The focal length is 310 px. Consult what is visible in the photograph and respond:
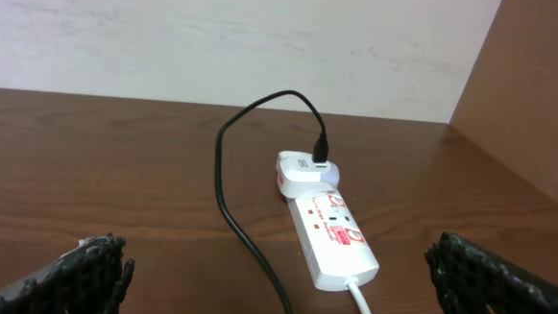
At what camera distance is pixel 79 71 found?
0.52 m

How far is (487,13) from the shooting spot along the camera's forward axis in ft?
2.00

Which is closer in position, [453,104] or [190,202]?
[190,202]

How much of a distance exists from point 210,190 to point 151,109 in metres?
0.25

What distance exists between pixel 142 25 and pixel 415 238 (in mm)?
518

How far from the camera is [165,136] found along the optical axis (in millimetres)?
471

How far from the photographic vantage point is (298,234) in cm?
33.8

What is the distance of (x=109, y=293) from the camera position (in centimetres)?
8.8

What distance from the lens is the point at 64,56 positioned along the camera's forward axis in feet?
1.66

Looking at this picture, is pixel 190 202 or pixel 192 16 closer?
pixel 190 202

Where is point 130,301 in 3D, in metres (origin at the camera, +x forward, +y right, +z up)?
(0.245, -0.118, -0.115)

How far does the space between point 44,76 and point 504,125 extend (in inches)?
33.03

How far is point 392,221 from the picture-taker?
1.287 feet

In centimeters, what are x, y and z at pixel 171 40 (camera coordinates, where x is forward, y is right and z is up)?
(52.8, -18.6, 20.1)

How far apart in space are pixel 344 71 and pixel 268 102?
16.2 centimetres

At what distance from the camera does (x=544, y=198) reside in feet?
1.66

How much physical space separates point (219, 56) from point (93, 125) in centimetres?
23.9

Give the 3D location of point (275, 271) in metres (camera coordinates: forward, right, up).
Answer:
(0.294, -0.004, -0.107)

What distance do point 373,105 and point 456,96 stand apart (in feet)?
0.65

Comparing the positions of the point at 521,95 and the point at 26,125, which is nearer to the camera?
the point at 26,125

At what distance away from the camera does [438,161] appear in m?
0.55

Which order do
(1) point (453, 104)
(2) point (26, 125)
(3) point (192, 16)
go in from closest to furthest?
(2) point (26, 125), (3) point (192, 16), (1) point (453, 104)

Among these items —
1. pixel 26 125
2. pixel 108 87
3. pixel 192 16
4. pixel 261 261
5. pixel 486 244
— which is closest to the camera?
pixel 261 261
